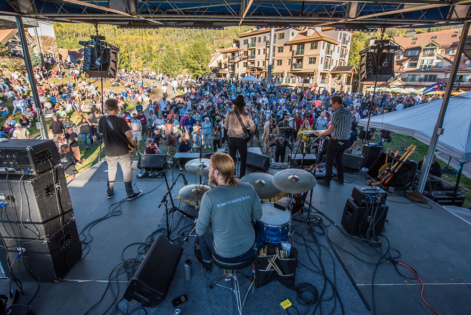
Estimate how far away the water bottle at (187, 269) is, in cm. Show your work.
Edges: (187, 258), (188, 280)
Real size: about 26.8 cm
Size in pixels = sqrt((188 - 187)^2 + (280 - 258)^2) = 22 px
Focal length: about 230 px
Distance = focal length * real size / size in pixels = 230 * 26.8 / 22 = 280.2 cm
